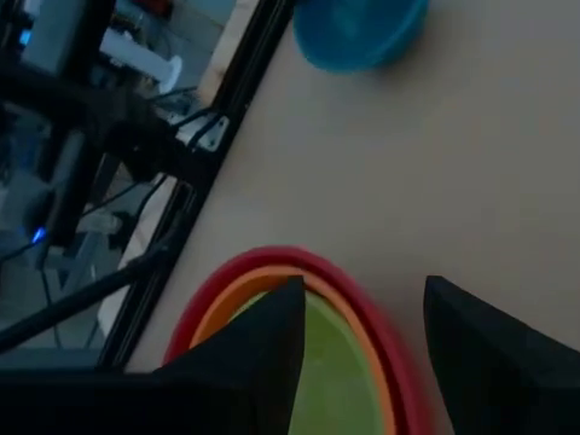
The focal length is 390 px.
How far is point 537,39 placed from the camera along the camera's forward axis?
11.59 inches

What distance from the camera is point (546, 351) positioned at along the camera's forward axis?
0.194ft

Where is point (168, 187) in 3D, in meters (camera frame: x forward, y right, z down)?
(0.699, -0.208, -0.051)

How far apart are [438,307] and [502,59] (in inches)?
12.14

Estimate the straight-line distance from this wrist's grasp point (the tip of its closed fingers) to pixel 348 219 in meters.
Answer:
0.29

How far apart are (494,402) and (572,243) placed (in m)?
0.24

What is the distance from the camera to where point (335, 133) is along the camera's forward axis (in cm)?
43.8

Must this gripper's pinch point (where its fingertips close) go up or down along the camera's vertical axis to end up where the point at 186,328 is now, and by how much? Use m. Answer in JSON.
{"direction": "down", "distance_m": 0.082}

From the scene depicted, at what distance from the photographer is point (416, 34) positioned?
0.39m

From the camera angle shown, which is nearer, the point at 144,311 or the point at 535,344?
the point at 535,344

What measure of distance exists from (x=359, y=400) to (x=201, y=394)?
27.5cm

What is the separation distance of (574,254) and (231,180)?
0.43 meters

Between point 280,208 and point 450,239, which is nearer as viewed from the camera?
point 450,239

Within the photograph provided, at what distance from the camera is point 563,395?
0.153 feet

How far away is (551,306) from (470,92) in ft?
0.62

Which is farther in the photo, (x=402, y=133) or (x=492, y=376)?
(x=402, y=133)

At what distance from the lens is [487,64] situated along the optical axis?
0.32 metres

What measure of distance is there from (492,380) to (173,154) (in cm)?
52.8

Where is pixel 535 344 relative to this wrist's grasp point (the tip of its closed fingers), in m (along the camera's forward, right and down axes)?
(-0.046, 0.020, 0.002)

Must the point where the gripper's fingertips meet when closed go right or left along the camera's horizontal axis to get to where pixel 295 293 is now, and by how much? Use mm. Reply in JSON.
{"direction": "left", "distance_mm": 20}

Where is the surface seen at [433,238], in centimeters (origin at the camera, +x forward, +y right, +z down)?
(32.1, 12.1, 1.8)

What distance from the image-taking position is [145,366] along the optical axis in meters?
0.62

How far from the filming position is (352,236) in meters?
0.39

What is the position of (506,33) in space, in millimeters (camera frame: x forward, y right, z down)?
(314, 184, -157)

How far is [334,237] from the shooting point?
0.40 m

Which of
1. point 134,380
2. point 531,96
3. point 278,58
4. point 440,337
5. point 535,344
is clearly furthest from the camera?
point 278,58

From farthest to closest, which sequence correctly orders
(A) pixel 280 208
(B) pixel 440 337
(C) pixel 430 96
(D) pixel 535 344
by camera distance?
(A) pixel 280 208 → (C) pixel 430 96 → (B) pixel 440 337 → (D) pixel 535 344
